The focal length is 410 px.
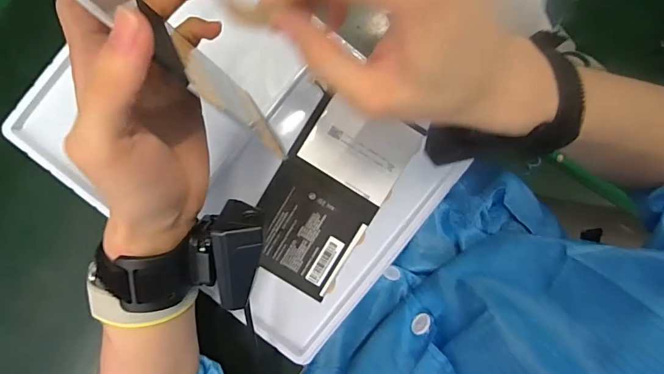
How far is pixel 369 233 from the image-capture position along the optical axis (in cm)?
36.0

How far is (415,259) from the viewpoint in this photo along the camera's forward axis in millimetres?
446

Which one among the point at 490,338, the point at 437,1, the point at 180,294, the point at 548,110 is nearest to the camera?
the point at 437,1

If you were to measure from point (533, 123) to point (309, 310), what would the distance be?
23.5 cm

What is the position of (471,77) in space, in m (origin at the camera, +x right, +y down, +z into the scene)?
(0.068, -0.053, 0.202)

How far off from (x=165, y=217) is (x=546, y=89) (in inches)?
8.50

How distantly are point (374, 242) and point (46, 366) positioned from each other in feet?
1.050

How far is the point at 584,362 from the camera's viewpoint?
0.781 ft

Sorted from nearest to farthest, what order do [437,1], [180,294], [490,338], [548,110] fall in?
1. [437,1]
2. [548,110]
3. [180,294]
4. [490,338]

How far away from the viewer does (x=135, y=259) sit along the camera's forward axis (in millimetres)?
228

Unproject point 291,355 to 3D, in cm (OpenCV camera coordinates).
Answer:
(-3.5, 14.5, 35.4)

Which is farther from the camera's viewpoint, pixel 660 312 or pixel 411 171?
pixel 411 171

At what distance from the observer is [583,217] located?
0.702 m

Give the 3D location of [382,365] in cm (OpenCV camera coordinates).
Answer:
(4.5, 15.9, 36.7)

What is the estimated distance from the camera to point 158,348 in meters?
0.261

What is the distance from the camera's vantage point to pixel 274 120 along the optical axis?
13.73 inches

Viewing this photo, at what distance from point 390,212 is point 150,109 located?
212mm

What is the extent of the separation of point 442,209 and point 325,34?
12.03 inches

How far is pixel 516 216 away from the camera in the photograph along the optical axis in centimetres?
44.5

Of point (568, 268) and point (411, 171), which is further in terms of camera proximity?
point (411, 171)

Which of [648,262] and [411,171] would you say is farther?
[411,171]

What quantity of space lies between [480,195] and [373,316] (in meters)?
0.171

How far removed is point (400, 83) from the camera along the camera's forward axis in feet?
0.613
